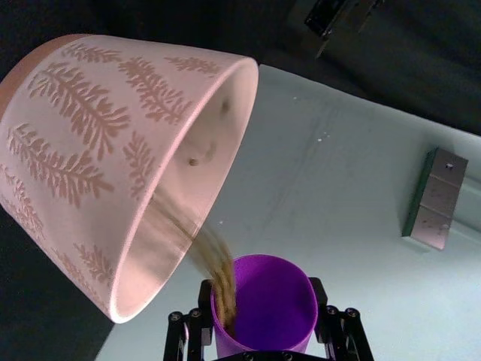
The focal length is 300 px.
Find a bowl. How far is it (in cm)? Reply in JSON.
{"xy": [89, 150], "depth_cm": 9.0}
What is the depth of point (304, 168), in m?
0.79
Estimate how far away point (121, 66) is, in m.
0.10
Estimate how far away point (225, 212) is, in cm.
75.2
